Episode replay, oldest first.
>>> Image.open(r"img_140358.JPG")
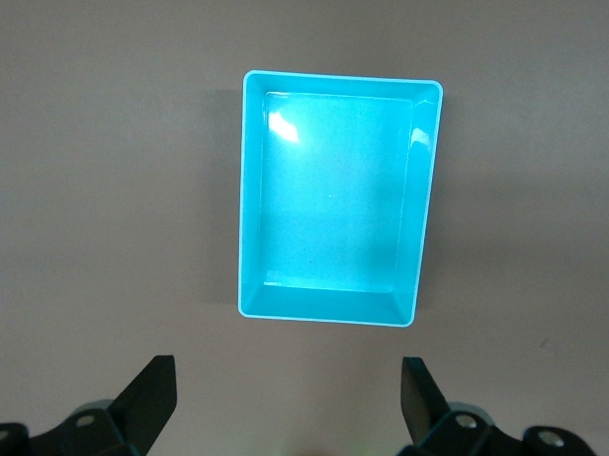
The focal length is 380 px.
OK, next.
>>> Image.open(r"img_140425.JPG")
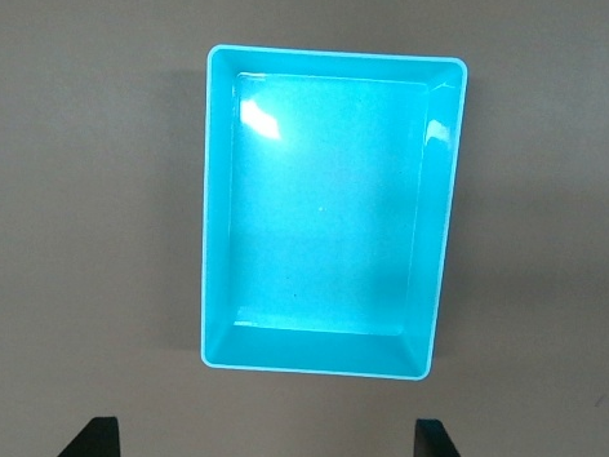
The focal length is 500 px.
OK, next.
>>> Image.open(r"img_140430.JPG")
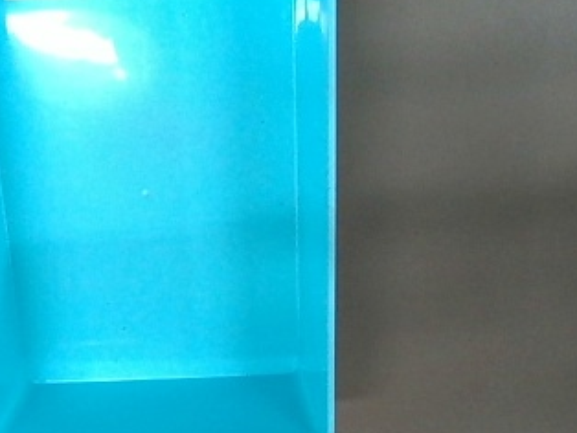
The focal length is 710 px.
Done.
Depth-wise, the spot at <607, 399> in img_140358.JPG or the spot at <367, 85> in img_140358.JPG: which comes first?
the spot at <367, 85> in img_140358.JPG
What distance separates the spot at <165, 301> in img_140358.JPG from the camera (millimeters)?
approx. 633 mm
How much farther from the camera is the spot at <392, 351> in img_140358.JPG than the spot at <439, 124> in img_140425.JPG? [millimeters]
102 mm
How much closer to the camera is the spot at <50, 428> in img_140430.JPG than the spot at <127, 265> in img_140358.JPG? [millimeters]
134 mm
